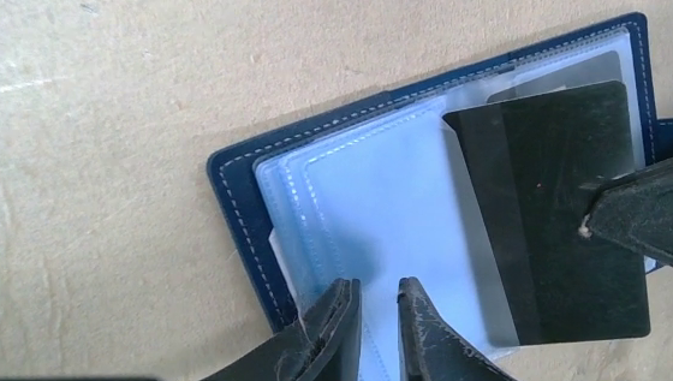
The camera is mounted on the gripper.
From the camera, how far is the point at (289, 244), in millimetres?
153 millimetres.
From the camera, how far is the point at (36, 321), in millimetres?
146 millimetres.
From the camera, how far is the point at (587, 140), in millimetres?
144 millimetres.
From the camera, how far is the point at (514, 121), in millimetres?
152 millimetres.
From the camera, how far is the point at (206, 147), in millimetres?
149 millimetres.
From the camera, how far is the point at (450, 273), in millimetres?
170 millimetres.
